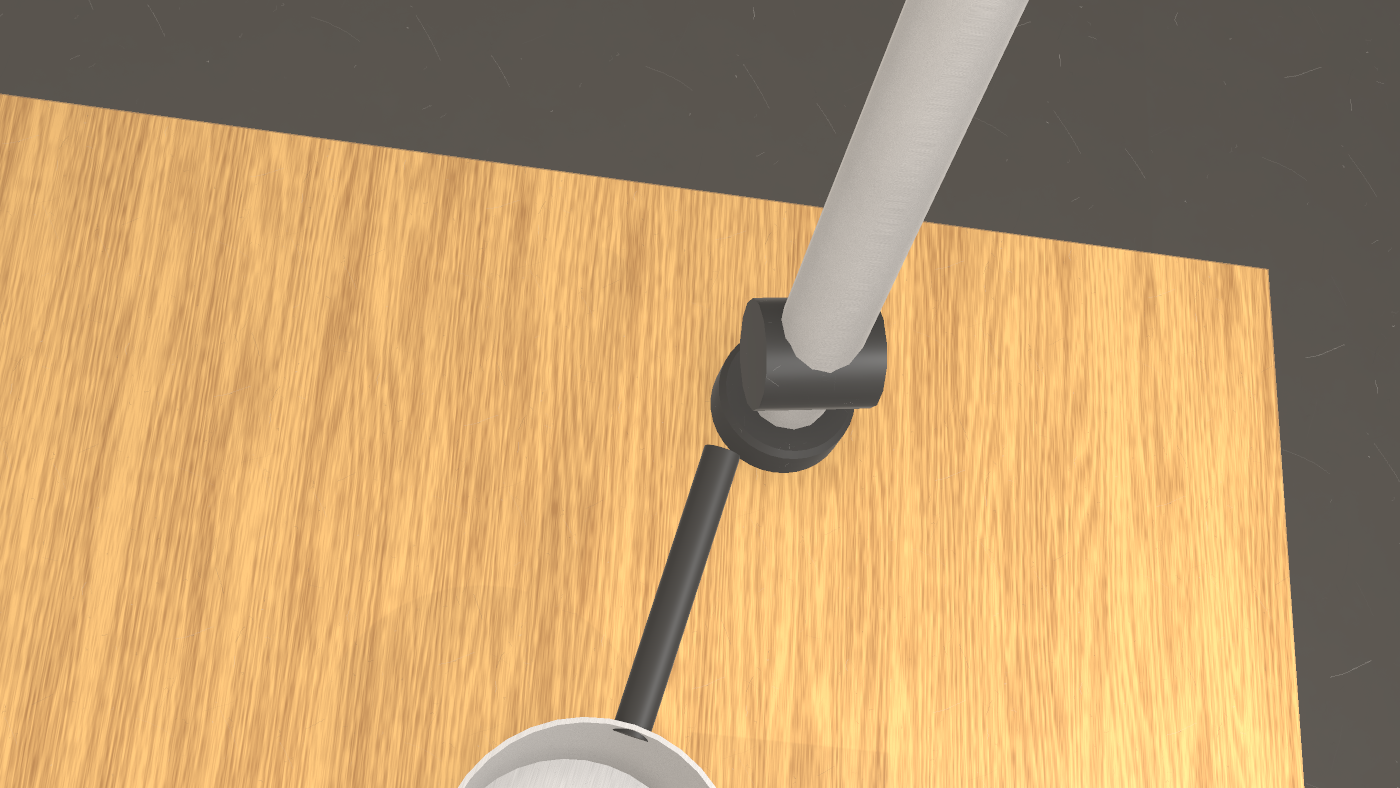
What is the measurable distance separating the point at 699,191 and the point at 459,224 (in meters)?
0.167

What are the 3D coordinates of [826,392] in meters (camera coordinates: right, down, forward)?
(0.076, -0.001, 1.154)

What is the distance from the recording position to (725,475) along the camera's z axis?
1.110 meters

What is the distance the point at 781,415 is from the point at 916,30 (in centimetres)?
36.0

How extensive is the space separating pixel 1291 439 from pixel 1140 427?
912 millimetres

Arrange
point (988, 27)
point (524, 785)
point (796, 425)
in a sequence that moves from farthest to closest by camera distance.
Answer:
point (796, 425) → point (524, 785) → point (988, 27)

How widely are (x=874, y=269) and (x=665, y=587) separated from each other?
21.6 centimetres

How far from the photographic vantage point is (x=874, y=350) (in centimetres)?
115.1

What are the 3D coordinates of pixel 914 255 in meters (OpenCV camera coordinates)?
(0.148, -0.096, 1.329)

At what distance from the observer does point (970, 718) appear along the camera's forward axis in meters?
1.212

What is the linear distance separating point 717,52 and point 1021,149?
36.9cm

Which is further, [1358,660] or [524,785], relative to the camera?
[1358,660]

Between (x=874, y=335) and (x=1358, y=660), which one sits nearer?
(x=874, y=335)

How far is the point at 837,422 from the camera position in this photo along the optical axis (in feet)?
4.040

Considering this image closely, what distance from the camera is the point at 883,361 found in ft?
3.781

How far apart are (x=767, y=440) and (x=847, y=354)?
0.355 ft

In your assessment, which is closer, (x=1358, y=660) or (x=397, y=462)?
(x=397, y=462)

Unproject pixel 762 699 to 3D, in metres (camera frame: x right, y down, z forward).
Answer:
(0.039, 0.189, 1.191)

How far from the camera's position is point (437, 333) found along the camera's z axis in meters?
1.240

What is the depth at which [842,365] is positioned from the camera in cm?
114.5

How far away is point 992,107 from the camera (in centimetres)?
223.8

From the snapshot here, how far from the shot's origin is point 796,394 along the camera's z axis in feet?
3.776

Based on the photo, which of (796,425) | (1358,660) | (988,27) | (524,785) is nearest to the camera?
(988,27)
